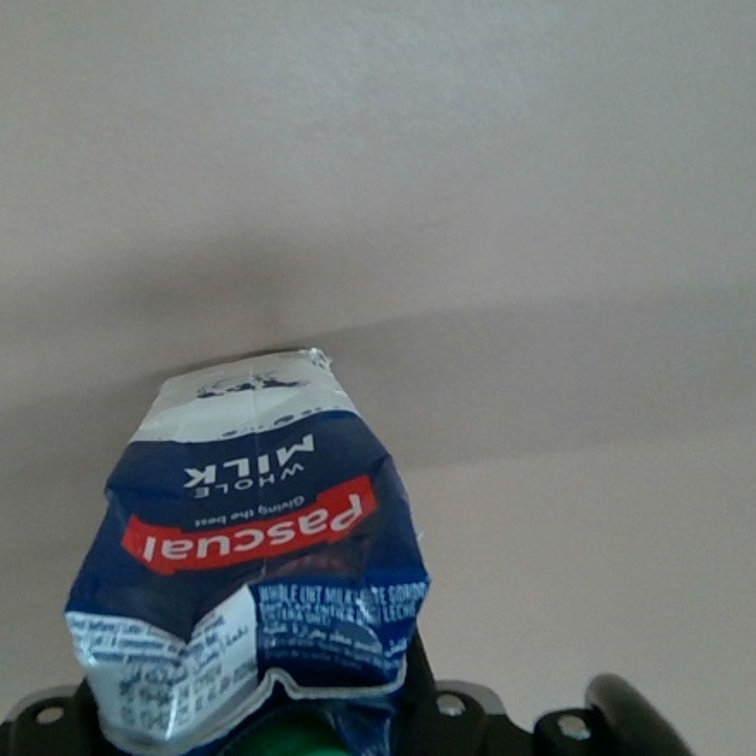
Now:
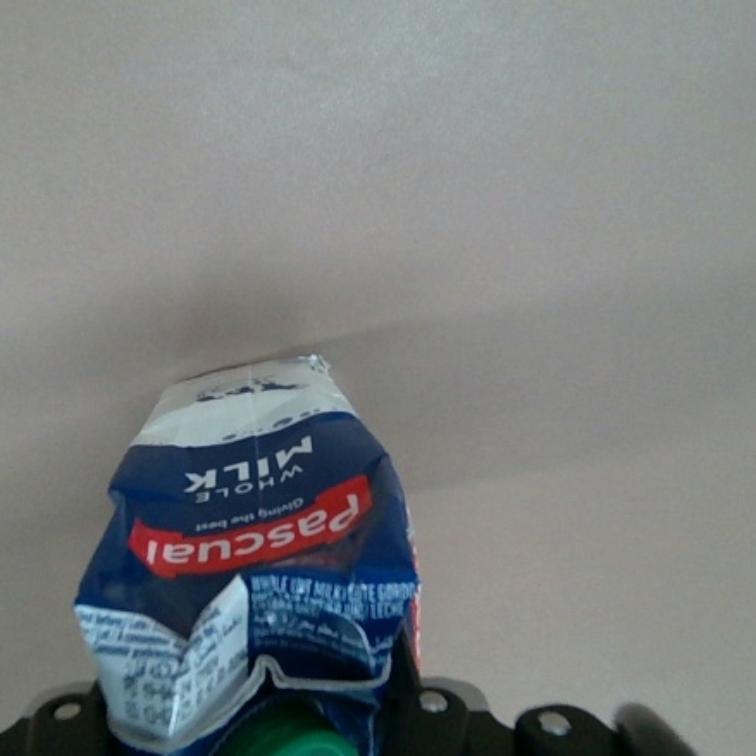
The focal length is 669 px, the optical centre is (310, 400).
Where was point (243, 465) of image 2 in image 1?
moved
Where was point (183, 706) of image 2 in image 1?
moved
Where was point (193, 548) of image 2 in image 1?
moved
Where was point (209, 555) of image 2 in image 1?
moved
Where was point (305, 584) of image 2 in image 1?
moved
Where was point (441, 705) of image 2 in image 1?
on the gripper
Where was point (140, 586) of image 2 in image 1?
on the gripper
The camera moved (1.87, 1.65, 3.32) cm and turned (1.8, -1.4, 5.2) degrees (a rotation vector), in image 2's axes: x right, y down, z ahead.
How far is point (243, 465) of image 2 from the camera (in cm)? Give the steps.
Match in image 1: it moved, so can't triangulate
Depth by eye ≈ 16.0 cm
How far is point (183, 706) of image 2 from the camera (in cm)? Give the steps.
Match in image 1: it moved, so can't triangulate
Depth by eye ≈ 10.6 cm
